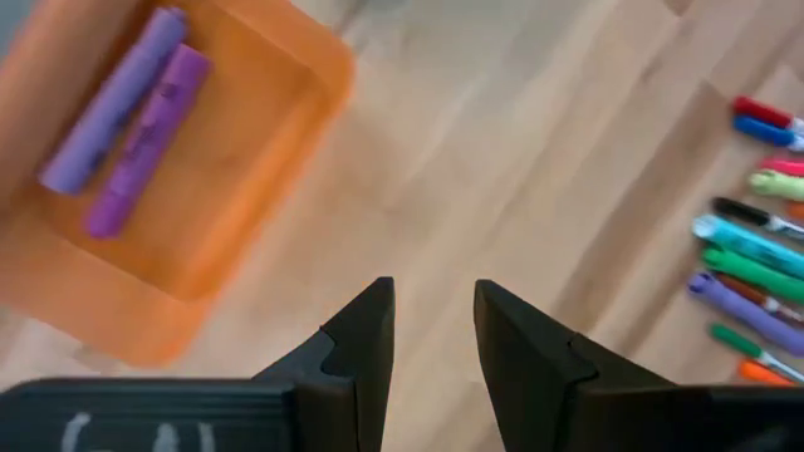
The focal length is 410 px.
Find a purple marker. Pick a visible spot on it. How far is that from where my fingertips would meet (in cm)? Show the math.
Where the fingertips would meet: at (442, 301), depth ≈ 11.0 cm
Purple marker: at (171, 99), depth ≈ 23.3 cm
Forward = object depth - fingertip depth = 23.3 - 11.0 = 12.3 cm
Right of the fingertips ≈ -14.5 cm
Down from the fingertips ≈ -9.4 cm
Total distance = √(forward² + right² + down²) = √(12.3² + (-14.5)² + (-9.4)²) = 21.2 cm
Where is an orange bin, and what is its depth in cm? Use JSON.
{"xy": [121, 290], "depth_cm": 25.0}
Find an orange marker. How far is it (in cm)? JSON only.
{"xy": [755, 372], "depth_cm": 33.4}
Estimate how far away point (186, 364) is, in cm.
26.6
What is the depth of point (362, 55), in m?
0.260
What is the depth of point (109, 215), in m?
0.236
